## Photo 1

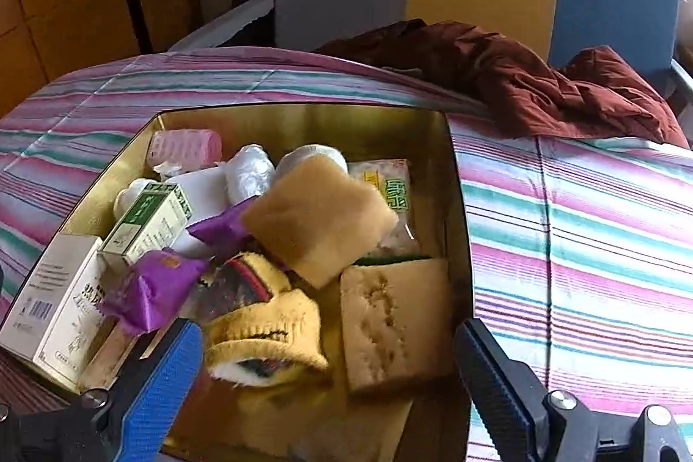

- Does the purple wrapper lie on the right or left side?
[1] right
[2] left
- [2] left
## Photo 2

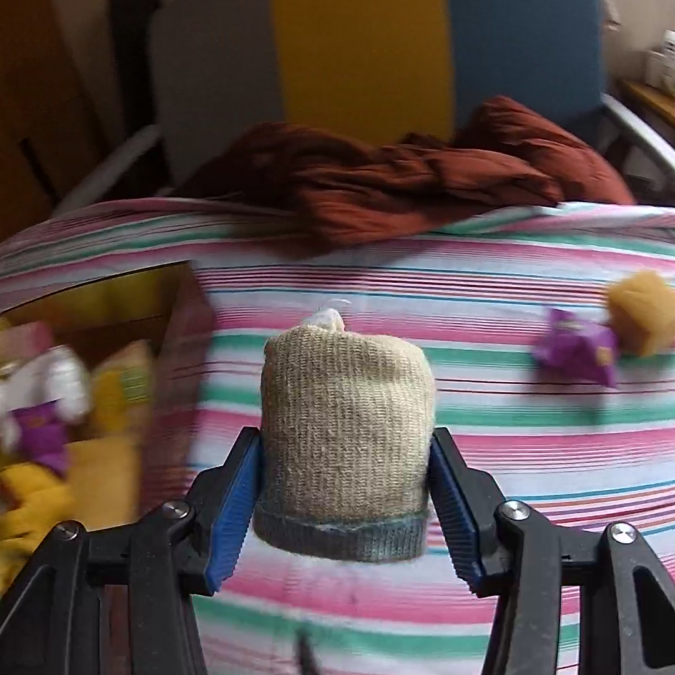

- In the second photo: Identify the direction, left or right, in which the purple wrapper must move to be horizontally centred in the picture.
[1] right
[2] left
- [2] left
